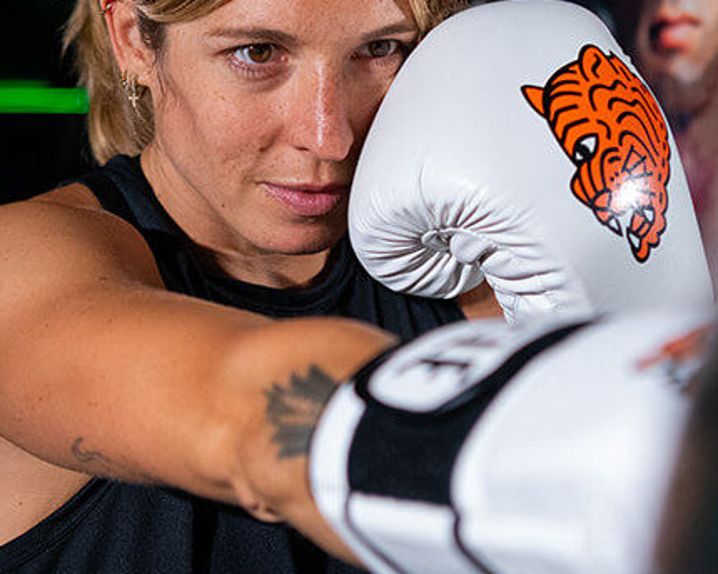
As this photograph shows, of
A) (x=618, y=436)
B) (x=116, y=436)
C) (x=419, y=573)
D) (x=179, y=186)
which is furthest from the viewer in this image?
(x=179, y=186)

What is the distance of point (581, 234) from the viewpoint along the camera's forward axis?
1016 millimetres

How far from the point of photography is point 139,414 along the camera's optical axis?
79cm

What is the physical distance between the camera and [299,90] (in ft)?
3.94

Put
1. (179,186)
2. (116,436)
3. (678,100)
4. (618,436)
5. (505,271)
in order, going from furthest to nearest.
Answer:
(678,100), (179,186), (505,271), (116,436), (618,436)

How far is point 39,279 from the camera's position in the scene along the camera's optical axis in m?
0.96

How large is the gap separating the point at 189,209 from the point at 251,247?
0.06 metres

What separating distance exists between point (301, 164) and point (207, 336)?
0.46 meters

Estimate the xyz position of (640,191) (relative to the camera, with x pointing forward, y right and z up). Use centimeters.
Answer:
(104, 19, 6)

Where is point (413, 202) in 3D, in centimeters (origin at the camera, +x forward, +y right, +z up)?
(105, 4, 6)

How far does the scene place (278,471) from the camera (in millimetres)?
686

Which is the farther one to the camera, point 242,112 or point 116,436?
point 242,112

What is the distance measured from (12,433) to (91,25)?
2.05 ft

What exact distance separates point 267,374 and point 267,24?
522 mm

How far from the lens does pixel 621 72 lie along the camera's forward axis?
3.65 ft

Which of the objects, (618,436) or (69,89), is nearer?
(618,436)

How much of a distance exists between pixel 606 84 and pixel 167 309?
40cm

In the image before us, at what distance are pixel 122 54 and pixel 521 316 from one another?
0.47m

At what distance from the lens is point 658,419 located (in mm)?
495

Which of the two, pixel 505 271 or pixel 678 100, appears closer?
pixel 505 271

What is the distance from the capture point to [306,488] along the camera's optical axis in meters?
0.67

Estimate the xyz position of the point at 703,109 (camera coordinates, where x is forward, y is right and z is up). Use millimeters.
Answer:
(1702, 377, 195)

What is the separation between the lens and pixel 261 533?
1203 millimetres
